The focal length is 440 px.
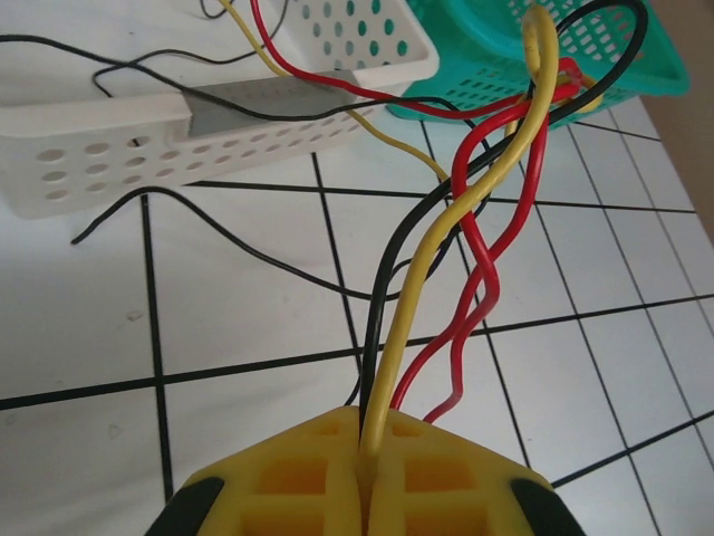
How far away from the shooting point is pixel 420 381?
25.3cm

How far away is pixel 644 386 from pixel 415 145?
0.263m

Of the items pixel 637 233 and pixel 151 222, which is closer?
pixel 151 222

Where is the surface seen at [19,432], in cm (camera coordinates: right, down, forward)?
(-12.5, 6.0, 16.3)

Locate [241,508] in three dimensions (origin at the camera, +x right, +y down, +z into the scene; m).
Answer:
(-0.015, 0.032, 0.058)

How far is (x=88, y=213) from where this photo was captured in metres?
0.203

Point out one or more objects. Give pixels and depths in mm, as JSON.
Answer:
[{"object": "white basket", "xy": [112, 146], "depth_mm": 165}]

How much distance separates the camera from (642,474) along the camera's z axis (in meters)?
0.311

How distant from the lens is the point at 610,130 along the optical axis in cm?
49.2

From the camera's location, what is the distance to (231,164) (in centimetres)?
23.3

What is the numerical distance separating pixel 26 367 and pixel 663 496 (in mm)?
396

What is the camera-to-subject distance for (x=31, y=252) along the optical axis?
186 mm

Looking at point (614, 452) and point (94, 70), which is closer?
point (94, 70)

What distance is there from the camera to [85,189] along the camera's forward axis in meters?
0.185

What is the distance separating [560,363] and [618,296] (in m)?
0.113

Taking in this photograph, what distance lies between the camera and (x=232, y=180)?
244 mm

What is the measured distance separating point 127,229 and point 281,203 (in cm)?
8.2

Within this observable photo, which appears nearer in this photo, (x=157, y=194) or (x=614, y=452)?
(x=157, y=194)
